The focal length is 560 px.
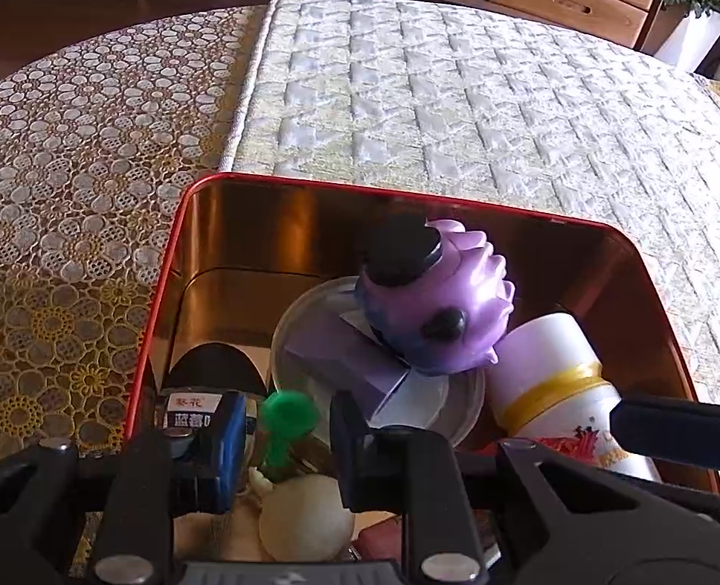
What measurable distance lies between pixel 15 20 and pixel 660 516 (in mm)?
1784

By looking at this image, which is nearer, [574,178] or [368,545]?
[368,545]

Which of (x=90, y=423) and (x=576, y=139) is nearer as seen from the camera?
(x=90, y=423)

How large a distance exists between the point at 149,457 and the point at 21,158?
255mm

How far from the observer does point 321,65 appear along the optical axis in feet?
1.21

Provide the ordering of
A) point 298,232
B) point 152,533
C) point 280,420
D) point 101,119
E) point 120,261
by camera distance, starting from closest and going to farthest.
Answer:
1. point 152,533
2. point 280,420
3. point 298,232
4. point 120,261
5. point 101,119

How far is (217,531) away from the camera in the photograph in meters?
0.16

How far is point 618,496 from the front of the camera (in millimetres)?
75

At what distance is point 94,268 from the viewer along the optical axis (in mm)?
230

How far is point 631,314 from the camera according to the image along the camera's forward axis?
8.08 inches

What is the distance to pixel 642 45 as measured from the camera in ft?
4.75

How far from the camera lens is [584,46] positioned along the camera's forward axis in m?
0.51

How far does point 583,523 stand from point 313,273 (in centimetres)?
16.7

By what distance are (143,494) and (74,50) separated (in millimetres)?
383

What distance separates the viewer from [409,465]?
0.301 feet

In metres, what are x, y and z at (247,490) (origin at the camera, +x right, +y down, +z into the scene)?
(-0.034, 0.061, 0.163)

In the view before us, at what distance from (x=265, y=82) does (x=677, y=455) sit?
31.3 cm

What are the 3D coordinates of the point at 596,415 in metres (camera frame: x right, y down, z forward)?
(0.077, 0.039, 0.166)

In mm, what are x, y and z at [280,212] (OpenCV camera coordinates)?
(-28, -29, 197)

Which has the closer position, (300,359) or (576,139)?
(300,359)

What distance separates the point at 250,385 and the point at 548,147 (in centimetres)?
27.8

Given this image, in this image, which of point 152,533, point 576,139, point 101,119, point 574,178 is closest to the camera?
point 152,533

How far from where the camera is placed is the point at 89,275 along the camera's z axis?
0.745ft
